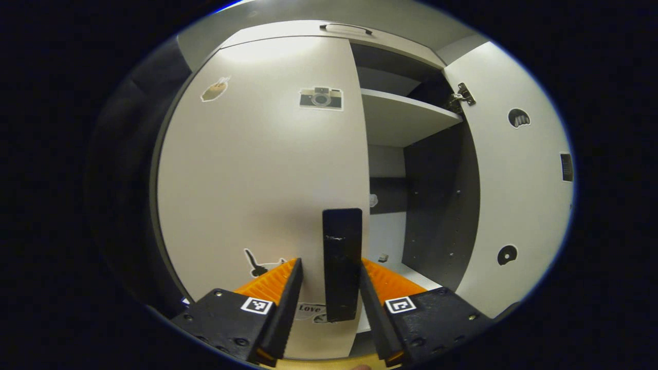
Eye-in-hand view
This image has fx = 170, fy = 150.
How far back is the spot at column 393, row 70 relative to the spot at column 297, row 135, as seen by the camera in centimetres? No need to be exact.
13 centimeters
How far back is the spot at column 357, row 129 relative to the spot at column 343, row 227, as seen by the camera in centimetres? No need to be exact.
4 centimeters
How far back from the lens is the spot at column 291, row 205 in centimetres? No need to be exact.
14 centimeters
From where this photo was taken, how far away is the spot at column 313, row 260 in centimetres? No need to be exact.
14 centimeters
